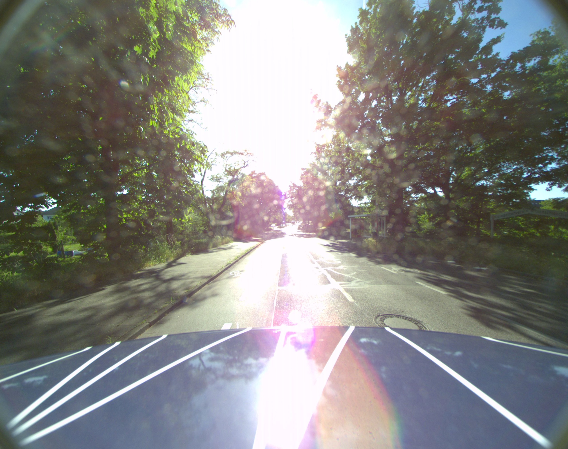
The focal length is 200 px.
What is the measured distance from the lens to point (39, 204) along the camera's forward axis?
5.56 m

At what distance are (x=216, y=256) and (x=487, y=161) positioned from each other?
63.9ft

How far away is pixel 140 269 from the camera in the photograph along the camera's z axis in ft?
23.0

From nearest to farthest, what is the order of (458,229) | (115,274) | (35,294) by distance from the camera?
1. (35,294)
2. (115,274)
3. (458,229)

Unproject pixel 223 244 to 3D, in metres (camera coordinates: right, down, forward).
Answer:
(-5.02, 1.44, 16.23)

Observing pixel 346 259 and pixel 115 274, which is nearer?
pixel 115 274

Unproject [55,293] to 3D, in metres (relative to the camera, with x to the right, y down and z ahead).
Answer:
(-5.07, 1.47, 4.41)

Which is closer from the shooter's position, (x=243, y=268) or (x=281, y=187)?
(x=243, y=268)

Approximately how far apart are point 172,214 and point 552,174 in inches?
730

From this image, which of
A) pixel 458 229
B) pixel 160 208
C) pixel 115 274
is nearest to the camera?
pixel 115 274

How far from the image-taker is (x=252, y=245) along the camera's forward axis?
16531mm

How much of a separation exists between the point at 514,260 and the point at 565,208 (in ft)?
45.8

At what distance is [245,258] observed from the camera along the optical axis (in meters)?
10.6

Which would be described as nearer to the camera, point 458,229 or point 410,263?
point 410,263

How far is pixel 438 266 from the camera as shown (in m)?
8.12

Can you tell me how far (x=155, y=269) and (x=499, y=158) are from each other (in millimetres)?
13915

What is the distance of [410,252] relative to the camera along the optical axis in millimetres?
10152

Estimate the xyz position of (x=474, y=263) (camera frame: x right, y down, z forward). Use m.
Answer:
(7.28, 1.39, 7.65)

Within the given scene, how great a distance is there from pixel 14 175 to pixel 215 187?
19.5 m

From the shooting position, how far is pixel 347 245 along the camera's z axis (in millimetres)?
15918

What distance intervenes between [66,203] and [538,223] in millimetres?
30743

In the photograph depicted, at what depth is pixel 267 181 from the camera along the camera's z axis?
4118 cm

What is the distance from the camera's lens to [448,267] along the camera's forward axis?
7932mm
